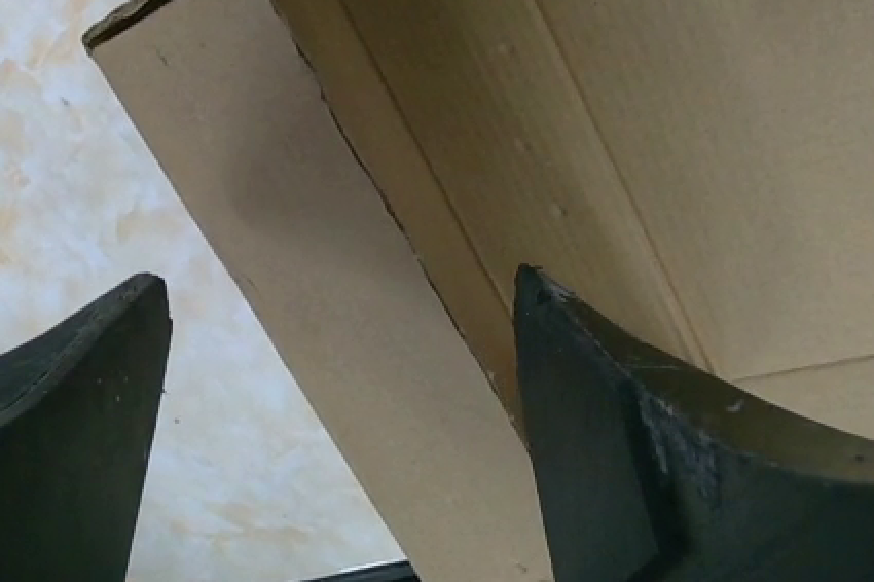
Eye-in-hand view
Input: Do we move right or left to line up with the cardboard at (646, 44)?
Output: Right, as far as I can tell.
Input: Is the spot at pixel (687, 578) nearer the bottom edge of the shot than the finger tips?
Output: Yes.
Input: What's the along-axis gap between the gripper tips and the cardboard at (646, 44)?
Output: 8.1 centimeters forward.
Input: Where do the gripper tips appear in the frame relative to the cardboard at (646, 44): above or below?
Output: In the frame, the gripper tips are below the cardboard at (646, 44).
